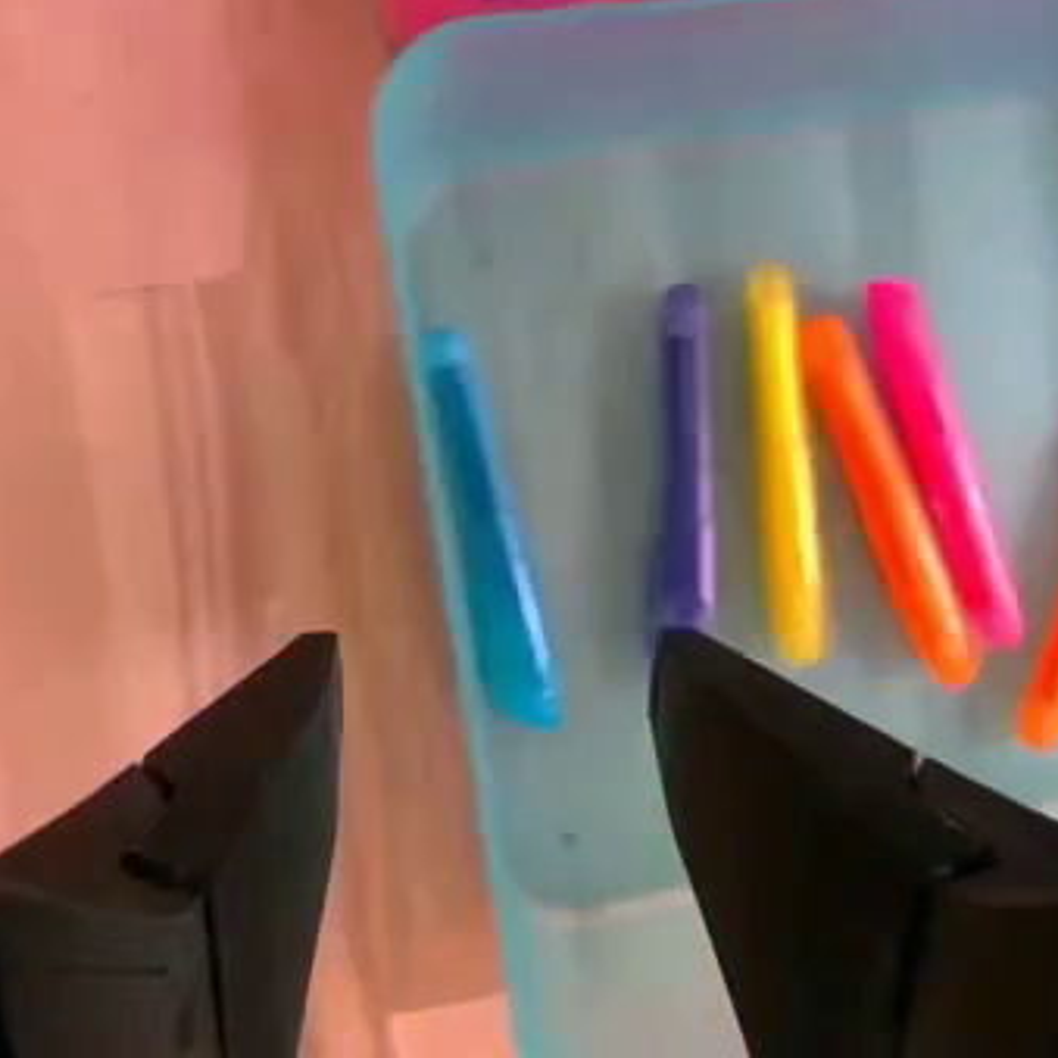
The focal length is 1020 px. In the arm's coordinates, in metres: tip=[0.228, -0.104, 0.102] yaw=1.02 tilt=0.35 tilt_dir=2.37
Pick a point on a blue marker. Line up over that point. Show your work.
Blue marker: at (507, 622)
Going straight down, the gripper lands at: (423, 570)
Gap right in the picture ≈ 0.017 m
Gap up in the picture ≈ -0.011 m
Picture right, in the arm's axes = (cos(yaw), sin(yaw)) = (cos(1.02), sin(1.02)) = (0.523, 0.852)
Picture up, in the arm's axes = (-sin(yaw), cos(yaw)) = (-0.852, 0.523)
Move = gap right * picture right + gap up * picture up = 0.017 * (0.523, 0.852) + (-0.011) * (-0.852, 0.523) = (0.018, 0.009) m
Goal = tip + move = (0.228, -0.104) + (0.018, 0.009) = (0.246, -0.095) m
Distance to move = sqrt(0.018^2 + 0.009^2) = 0.02012 m
Already lined up (within 0.02 m)? 0.02012 >= 0.02, so no
